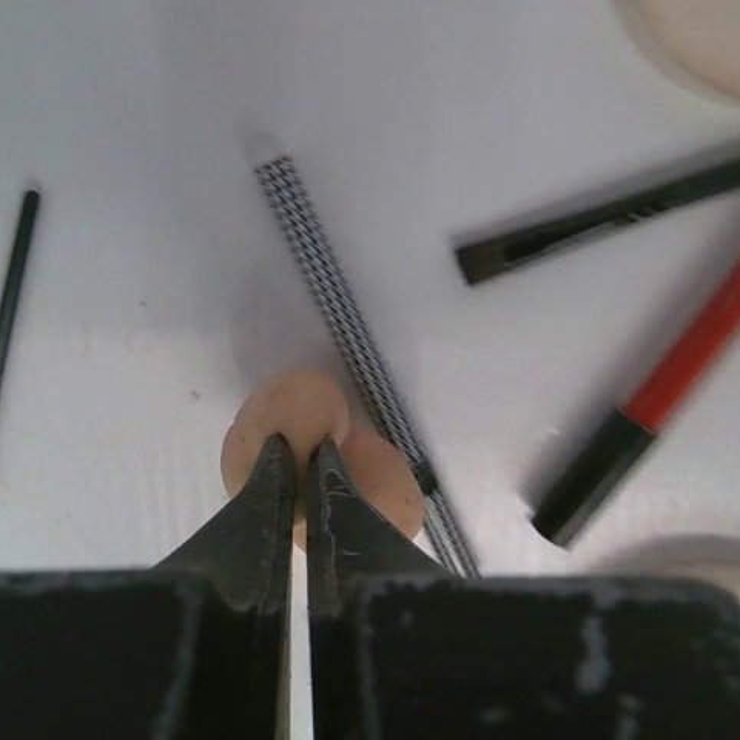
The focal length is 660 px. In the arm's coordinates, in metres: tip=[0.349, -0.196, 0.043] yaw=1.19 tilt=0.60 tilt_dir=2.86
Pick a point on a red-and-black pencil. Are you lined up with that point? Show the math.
Red-and-black pencil: pixel (622, 440)
Where the gripper would land, going straight down: (311, 404)
Error right in the picture ≈ 0.078 m
Error up in the picture ≈ -0.004 m
Picture right, in the arm's axes = (cos(yaw), sin(yaw)) = (cos(1.19), sin(1.19)) = (0.372, 0.928)
Picture up, in the arm's axes = (-sin(yaw), cos(yaw)) = (-0.928, 0.372)
Move = error right · picture right + error up · picture up = 0.078 · (0.372, 0.928) + (-0.004) · (-0.928, 0.372) = (0.033, 0.071) m
New position = tip + move = (0.349, -0.196) + (0.033, 0.071) = (0.382, -0.125) m
Distance to move = √(0.033² + 0.071²) = 0.078 m
Lined up (within 0.02 m)? 0.078 ≥ 0.02, so no
